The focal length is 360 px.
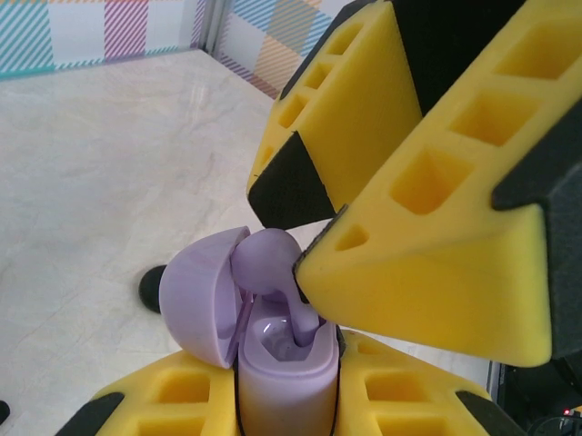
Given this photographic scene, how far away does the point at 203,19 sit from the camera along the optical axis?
0.74 m

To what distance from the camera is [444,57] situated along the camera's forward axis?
9.6 cm

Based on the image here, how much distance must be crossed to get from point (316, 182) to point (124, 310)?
28.7 centimetres

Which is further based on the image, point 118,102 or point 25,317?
point 118,102

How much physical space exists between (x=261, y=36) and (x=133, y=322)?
0.64 m

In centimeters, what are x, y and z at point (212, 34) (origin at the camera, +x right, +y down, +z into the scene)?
(-15.8, -39.7, 76.3)

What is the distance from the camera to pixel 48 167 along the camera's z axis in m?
0.40

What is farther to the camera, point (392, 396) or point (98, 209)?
point (98, 209)

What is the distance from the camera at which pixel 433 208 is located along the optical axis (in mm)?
60

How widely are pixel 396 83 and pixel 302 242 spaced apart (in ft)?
1.23

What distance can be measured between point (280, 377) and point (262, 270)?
0.02 m

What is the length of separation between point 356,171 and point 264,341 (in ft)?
0.18

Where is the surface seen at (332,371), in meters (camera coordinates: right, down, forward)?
(0.008, 0.027, 0.063)

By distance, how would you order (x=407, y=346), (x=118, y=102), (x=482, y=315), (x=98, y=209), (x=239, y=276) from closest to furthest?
(x=482, y=315) → (x=239, y=276) → (x=98, y=209) → (x=407, y=346) → (x=118, y=102)

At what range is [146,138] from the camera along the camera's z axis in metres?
0.49

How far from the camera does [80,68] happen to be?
546 mm

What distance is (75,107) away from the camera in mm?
477

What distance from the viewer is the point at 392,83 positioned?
0.09 m

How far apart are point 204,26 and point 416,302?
841 millimetres

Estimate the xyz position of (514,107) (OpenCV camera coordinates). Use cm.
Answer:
(3.2, -1.5, 4.9)

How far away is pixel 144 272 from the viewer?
35.3 cm

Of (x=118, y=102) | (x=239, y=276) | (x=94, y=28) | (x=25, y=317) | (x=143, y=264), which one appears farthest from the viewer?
(x=94, y=28)

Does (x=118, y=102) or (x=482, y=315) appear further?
(x=118, y=102)
